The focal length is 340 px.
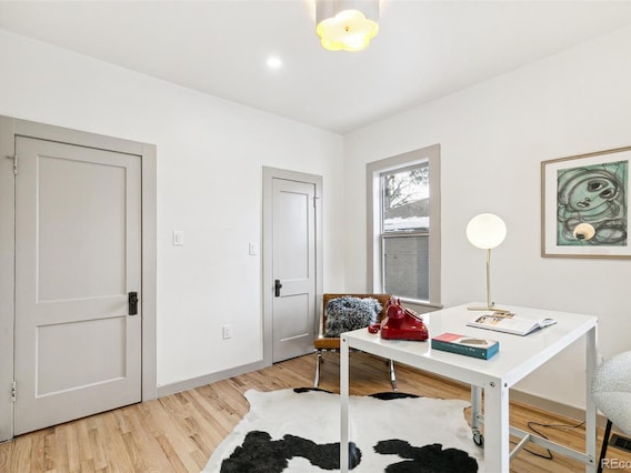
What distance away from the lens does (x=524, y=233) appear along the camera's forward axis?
270 centimetres

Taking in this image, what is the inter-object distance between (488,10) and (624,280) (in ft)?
6.42

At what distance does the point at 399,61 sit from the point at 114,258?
8.87ft

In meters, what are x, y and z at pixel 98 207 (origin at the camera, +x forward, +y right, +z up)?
(2.61, -1.67, 0.23)

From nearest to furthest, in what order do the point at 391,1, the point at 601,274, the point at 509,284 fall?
the point at 391,1
the point at 601,274
the point at 509,284

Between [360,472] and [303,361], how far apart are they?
6.21 ft

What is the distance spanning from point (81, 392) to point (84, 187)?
1530 mm

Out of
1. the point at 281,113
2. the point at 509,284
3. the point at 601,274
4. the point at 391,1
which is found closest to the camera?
the point at 391,1

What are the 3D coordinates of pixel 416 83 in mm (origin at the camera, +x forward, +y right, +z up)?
(2970, 886, 1347)

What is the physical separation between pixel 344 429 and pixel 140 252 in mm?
2129

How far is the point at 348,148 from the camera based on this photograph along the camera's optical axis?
4317 millimetres

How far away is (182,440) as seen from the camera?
223 cm

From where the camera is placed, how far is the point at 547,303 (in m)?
2.58

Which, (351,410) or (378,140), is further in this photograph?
(378,140)

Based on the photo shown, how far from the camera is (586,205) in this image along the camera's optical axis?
2399mm

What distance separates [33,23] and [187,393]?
292 cm

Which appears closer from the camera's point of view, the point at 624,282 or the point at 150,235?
the point at 624,282

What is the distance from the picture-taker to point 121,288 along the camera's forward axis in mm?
2712

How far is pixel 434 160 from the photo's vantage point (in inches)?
131

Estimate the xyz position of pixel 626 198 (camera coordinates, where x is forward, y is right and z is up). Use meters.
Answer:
(2.23, 2.06, 0.25)

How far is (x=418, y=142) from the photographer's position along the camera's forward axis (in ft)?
11.4

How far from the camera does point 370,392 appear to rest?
2892 mm

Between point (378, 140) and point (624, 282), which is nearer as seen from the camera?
point (624, 282)
